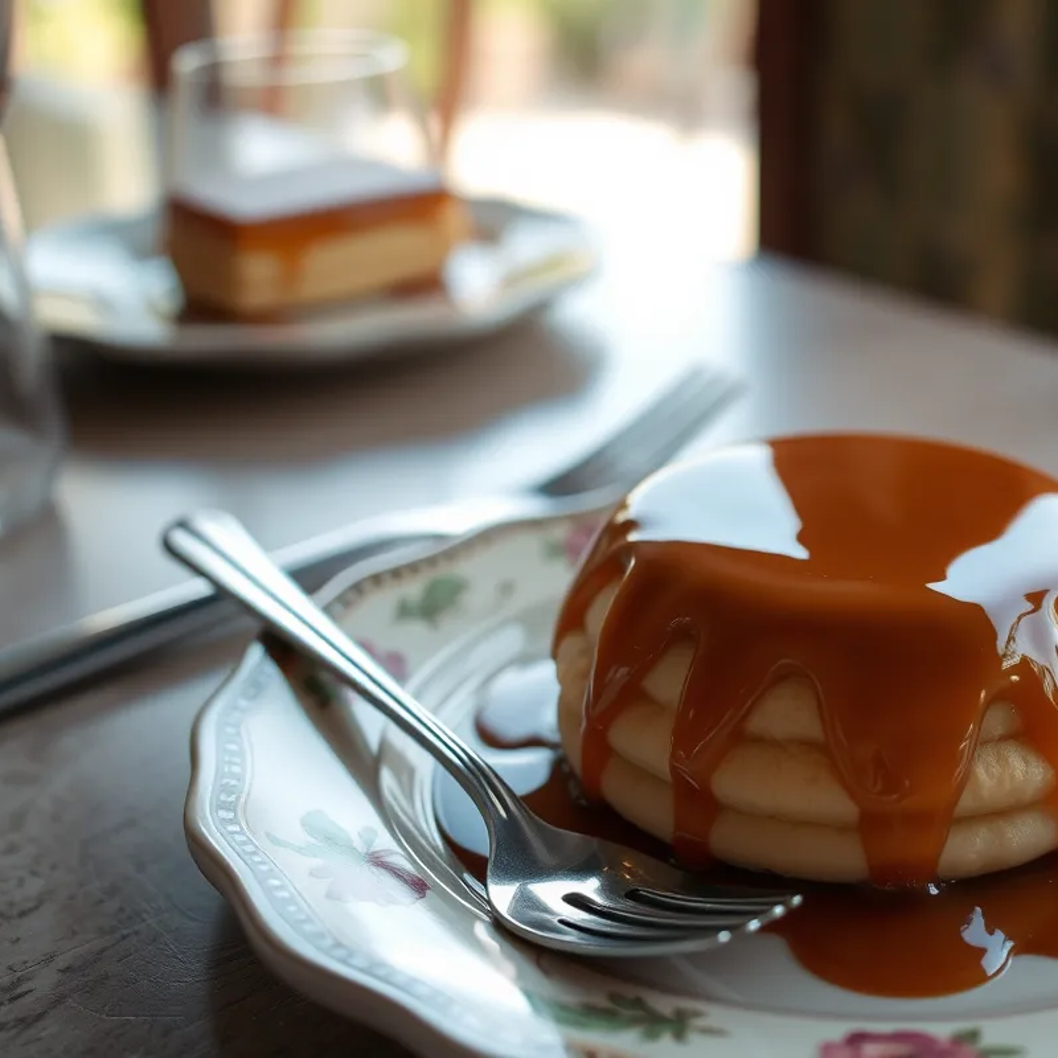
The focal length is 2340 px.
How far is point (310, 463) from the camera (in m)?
0.67
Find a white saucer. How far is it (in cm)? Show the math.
Position in the image: (152, 324)
Edges: (39, 304), (591, 271)
Size in the image = √((591 − 39)² + (304 − 271)²) = 553 px
True size ≈ 17.6 cm
Depth = focal length × true size / size in the image = 2340 × 17.6 / 553 = 74.5 cm
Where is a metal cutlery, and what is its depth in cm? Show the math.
Position in the image: (521, 845)
Edges: (173, 527), (697, 951)
Size in the image = √((697 − 173)² + (951 − 527)²) = 674 px
True size ≈ 12.9 cm
Depth = focal length × true size / size in the image = 2340 × 12.9 / 674 = 44.8 cm
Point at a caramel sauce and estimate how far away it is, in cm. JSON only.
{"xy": [967, 914], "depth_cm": 44.1}
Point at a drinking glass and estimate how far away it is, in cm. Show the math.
Position in the image: (290, 105)
Edges: (168, 114), (413, 95)
Size in the image = √((413 − 168)² + (114 − 95)²) = 246 px
True size ≈ 8.3 cm
Depth = focal length × true size / size in the image = 2340 × 8.3 / 246 = 79.0 cm
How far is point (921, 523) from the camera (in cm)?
47.7
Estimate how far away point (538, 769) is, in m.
0.49
